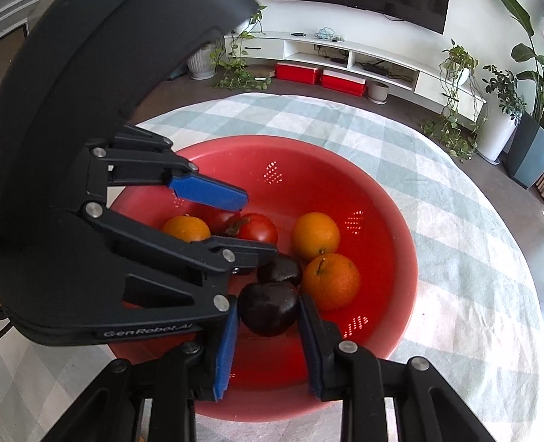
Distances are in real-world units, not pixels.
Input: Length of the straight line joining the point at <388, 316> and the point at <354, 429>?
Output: The Euclidean distance from the point at <388, 316> to the point at <354, 429> measures 7.4 centimetres.
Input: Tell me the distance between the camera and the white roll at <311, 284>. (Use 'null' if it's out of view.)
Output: null
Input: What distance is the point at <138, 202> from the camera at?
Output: In camera coordinates, the point at <138, 202> has a depth of 15.3 centimetres.
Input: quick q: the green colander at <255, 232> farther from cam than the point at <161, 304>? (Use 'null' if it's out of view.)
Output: null
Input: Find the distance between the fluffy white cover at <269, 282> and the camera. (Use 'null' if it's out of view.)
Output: null
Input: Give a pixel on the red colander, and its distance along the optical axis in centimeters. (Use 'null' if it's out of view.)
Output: <394, 242>, 13.3 centimetres
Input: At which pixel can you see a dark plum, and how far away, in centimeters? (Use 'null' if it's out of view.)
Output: <268, 308>, 10.6 centimetres
